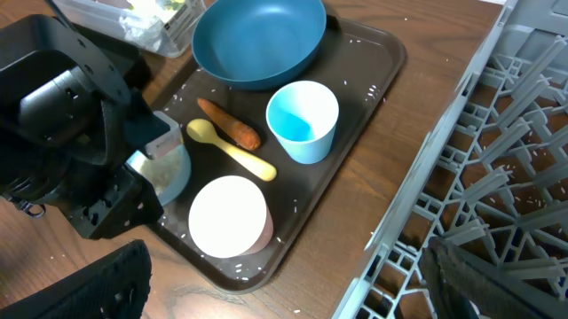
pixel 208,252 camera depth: 0.258 m
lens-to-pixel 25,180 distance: 0.207 m
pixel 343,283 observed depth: 0.308 m
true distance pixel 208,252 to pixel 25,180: 0.148 m
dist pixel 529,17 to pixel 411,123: 0.161 m
